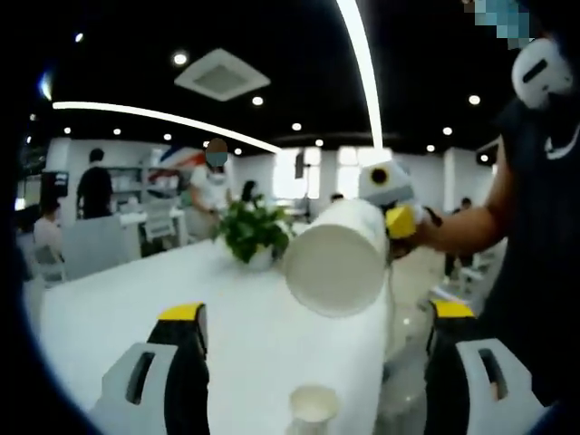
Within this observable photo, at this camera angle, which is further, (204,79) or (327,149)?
(327,149)

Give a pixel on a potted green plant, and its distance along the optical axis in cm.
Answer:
(254, 232), 74.3 cm

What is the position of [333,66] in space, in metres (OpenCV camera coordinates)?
(0.322, -2.228, 2.077)

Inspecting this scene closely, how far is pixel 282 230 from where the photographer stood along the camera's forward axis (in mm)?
812

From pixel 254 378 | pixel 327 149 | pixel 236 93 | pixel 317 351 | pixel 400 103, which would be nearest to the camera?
pixel 254 378

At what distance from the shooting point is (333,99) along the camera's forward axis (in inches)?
123.94

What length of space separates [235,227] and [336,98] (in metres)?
3.453

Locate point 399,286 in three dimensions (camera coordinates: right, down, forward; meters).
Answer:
(1.177, 0.846, 2.276)

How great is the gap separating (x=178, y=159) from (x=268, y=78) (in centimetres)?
426.5

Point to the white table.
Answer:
(118, 308)

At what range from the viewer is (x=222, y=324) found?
1.476 feet

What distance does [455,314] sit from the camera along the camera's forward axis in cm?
7.3

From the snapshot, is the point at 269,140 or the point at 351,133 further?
the point at 269,140

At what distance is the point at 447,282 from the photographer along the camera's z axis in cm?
207.4

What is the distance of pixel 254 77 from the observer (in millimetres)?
1744

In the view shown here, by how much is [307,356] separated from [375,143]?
5.175m

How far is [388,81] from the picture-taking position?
7.315 ft

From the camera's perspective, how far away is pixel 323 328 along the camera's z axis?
483mm

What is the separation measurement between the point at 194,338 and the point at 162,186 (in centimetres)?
562.6
